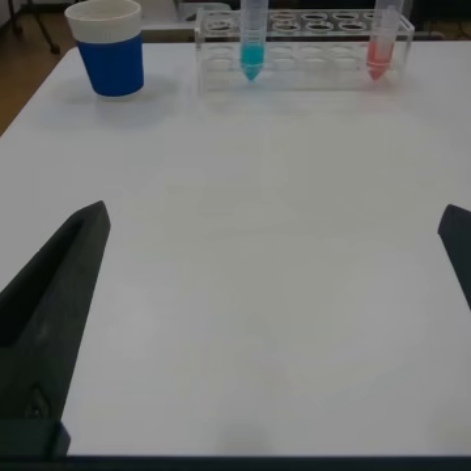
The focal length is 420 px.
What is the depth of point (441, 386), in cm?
23.6
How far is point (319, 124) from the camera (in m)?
0.443
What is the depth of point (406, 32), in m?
0.470
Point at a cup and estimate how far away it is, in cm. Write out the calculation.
Position in the image: (122, 63)
Edge pixels: (79, 49), (141, 46)
Apparent span = sqrt((141 - 79)**2 + (49 - 46)**2) = 62 px
Physical span ~ 6.5 cm
Distance from the camera = focal length * physical span / apparent span = 420 * 6.5 / 62 = 44.0 cm
